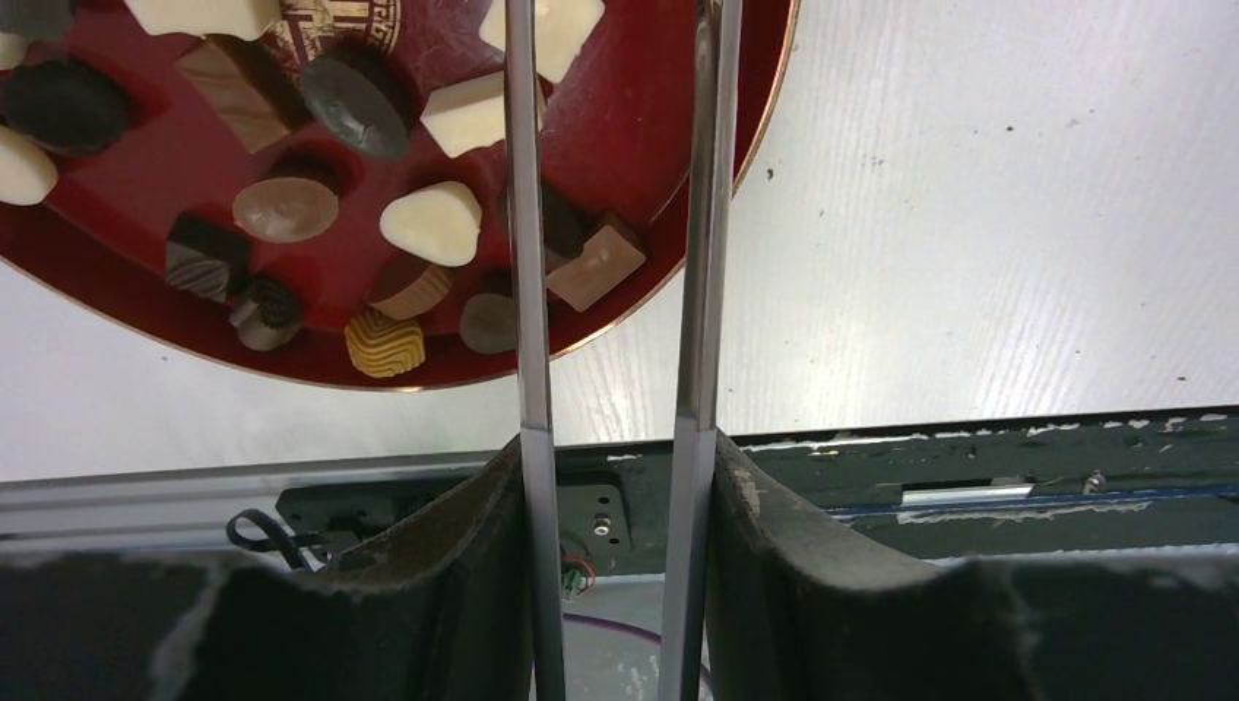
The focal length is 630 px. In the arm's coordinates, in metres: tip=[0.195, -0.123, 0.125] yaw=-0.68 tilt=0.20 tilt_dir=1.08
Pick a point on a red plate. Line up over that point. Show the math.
Red plate: at (84, 241)
Where the gripper would land: (633, 219)
Gap right in the picture ≈ -0.215 m
Gap up in the picture ≈ -0.011 m
Picture right, in the arm's axes = (cos(yaw), sin(yaw)) = (cos(-0.68), sin(-0.68)) = (0.778, -0.629)
Picture up, in the arm's axes = (-sin(yaw), cos(yaw)) = (0.629, 0.778)
Move = gap right × picture right + gap up × picture up = -0.215 × (0.778, -0.629) + (-0.011) × (0.629, 0.778) = (-0.174, 0.127) m
New position = tip + move = (0.195, -0.123) + (-0.174, 0.127) = (0.021, 0.004) m
Distance to move = √((-0.174)² + 0.127²) = 0.215 m
Lined up before moving (within 0.02 m)? 0.215 ≥ 0.02, so no
